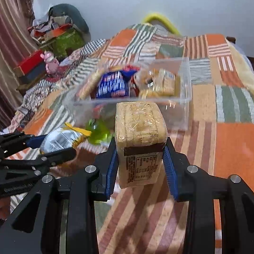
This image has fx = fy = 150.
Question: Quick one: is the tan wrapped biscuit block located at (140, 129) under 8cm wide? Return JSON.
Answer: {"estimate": true}

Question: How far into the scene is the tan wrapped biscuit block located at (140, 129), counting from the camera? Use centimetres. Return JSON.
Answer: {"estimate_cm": 9.6}

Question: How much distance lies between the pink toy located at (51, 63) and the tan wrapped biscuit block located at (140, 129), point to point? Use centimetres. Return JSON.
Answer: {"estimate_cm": 121.2}

